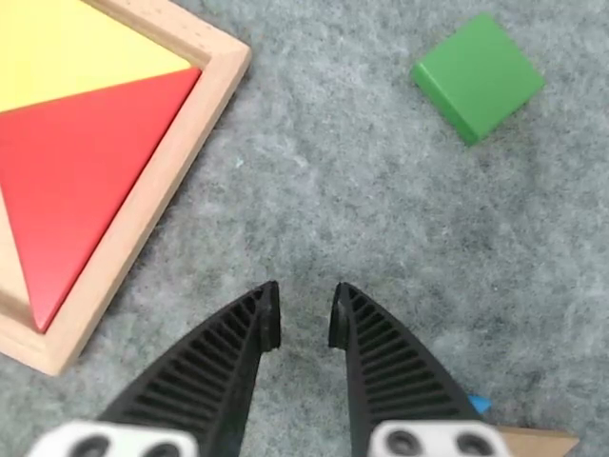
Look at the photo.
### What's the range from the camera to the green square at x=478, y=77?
15.5 centimetres

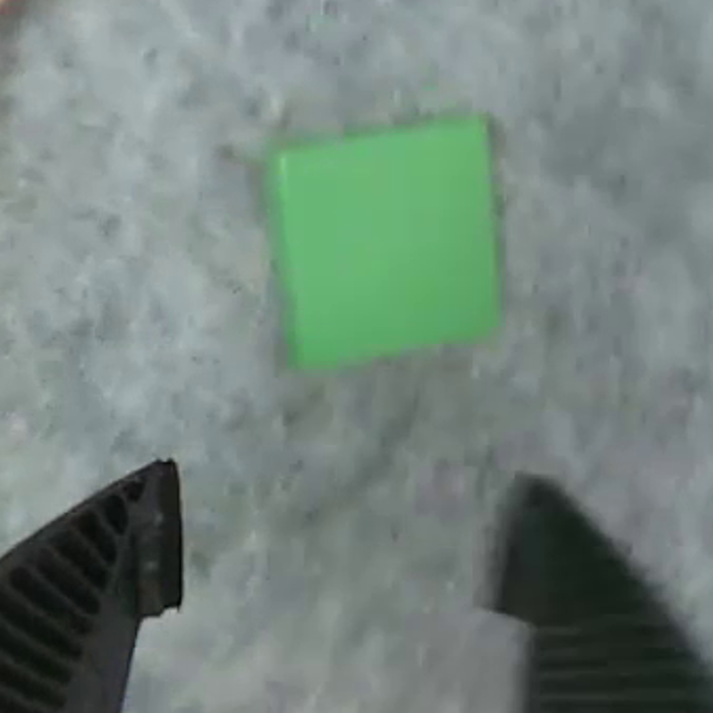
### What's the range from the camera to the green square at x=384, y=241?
15.3 centimetres

